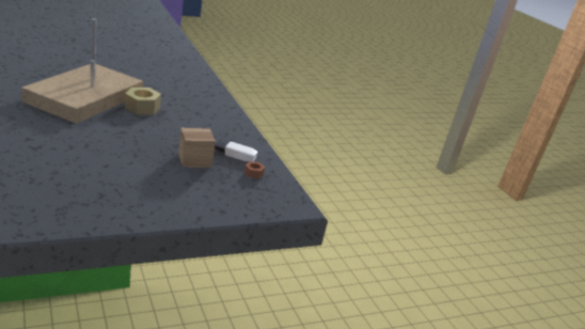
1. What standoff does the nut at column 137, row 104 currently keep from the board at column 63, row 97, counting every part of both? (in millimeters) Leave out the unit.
5
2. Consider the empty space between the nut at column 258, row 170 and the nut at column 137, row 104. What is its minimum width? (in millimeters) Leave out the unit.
135
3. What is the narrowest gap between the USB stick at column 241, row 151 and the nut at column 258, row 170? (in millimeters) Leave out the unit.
12
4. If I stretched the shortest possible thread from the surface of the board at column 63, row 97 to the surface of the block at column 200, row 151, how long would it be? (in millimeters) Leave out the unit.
106
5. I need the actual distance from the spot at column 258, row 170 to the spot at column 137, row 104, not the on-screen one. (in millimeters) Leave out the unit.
160
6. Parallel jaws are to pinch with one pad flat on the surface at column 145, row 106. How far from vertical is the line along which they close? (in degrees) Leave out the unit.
90
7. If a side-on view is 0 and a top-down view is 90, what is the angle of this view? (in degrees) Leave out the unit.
27
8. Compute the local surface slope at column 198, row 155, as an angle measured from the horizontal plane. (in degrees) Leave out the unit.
90
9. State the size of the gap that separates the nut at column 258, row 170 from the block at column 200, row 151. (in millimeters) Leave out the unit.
30
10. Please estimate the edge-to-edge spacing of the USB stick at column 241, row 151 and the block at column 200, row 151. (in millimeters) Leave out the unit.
9
